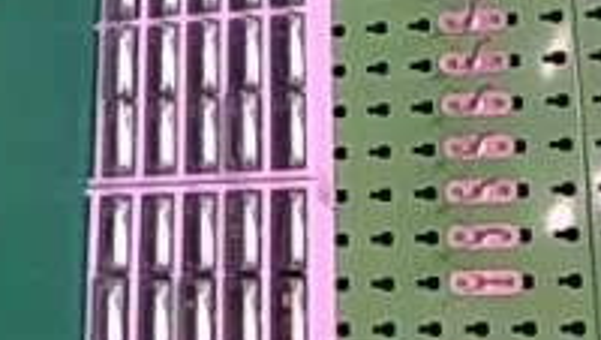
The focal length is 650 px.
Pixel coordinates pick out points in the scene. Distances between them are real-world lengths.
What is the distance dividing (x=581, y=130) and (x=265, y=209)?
1.206 feet

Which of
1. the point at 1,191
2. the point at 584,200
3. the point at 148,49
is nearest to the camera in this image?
the point at 1,191

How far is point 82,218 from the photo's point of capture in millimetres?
616

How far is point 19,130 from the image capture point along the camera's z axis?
0.532 meters

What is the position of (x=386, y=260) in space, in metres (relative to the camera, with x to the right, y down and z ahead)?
(0.095, 0.100, 0.717)

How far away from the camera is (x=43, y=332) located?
54.6 cm

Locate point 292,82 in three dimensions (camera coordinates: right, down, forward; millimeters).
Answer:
(-7, -81, 608)

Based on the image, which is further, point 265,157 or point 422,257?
point 422,257

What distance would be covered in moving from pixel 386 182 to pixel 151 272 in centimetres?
28.1

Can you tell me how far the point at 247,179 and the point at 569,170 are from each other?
35.6 cm

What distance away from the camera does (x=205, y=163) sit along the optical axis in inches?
24.06

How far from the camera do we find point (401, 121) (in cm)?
74.4

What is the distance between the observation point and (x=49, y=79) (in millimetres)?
577

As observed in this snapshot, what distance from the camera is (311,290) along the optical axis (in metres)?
0.574

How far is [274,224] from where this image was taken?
588 mm

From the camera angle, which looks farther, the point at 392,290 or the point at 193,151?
the point at 392,290

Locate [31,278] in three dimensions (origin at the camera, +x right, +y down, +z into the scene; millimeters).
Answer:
(-222, 90, 534)

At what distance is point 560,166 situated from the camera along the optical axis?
70.4cm

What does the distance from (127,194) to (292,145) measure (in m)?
0.164

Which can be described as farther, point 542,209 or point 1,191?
point 542,209

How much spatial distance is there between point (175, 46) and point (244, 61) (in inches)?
2.79

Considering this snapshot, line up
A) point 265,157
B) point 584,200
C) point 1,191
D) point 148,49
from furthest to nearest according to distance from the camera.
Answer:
1. point 584,200
2. point 148,49
3. point 265,157
4. point 1,191

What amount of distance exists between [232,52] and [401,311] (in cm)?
32.7
